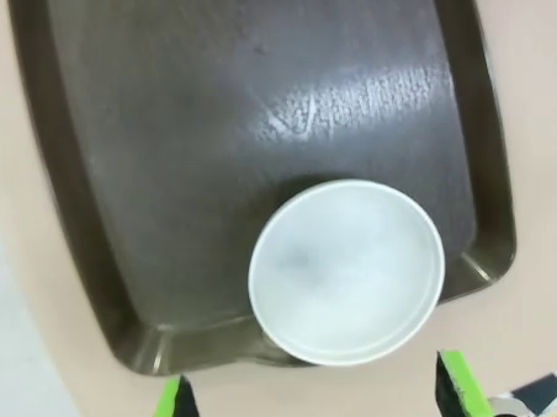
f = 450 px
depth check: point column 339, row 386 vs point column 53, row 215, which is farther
point column 339, row 386
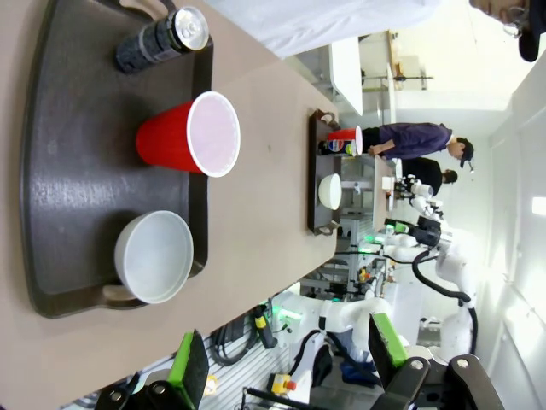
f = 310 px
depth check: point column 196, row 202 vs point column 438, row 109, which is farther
point column 438, row 109
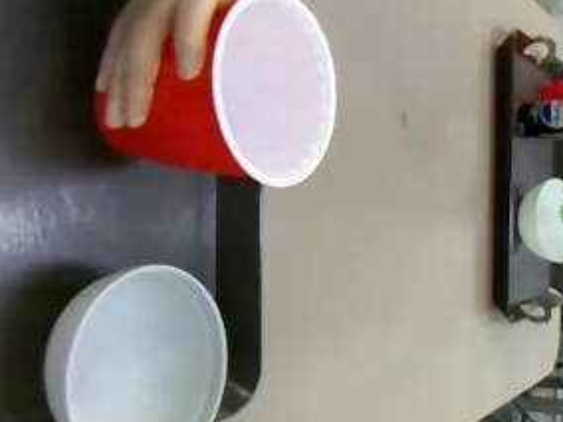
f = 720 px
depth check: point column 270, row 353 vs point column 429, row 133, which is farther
point column 429, row 133
